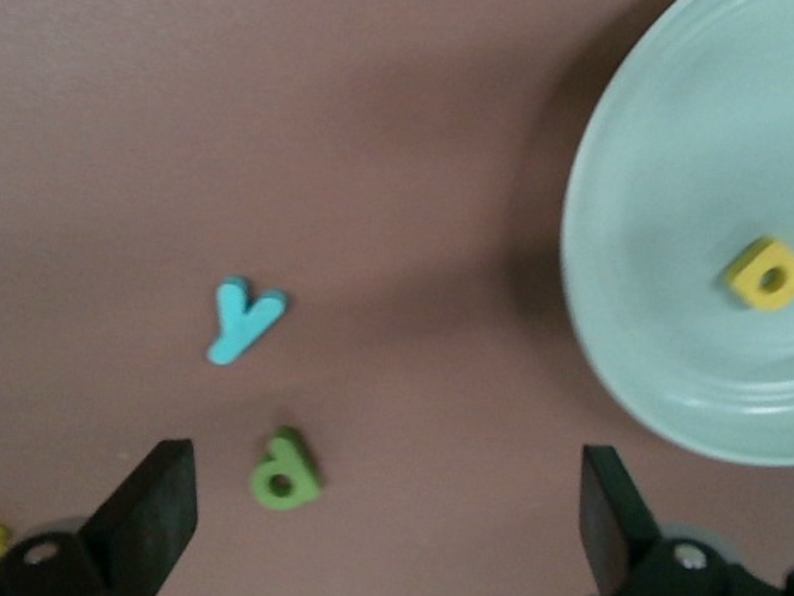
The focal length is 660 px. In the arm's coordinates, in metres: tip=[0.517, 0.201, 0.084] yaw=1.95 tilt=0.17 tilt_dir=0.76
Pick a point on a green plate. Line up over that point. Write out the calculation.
Green plate: at (656, 148)
Going straight down, the gripper lands at: (390, 312)
Offset right in the picture ~ 0.096 m
Offset up in the picture ~ 0.061 m
Picture right, in the arm's axes = (cos(yaw), sin(yaw)) = (cos(1.95), sin(1.95)) = (-0.370, 0.929)
Picture up, in the arm's axes = (-sin(yaw), cos(yaw)) = (-0.929, -0.370)
Move = offset right * picture right + offset up * picture up = 0.096 * (-0.370, 0.929) + 0.061 * (-0.929, -0.370) = (-0.092, 0.067) m
New position = tip + move = (0.517, 0.201) + (-0.092, 0.067) = (0.425, 0.268) m
Length of the move = sqrt((-0.092)**2 + 0.067**2) = 0.114 m
Lined up already (within 0.02 m)? 0.114 >= 0.02, so no
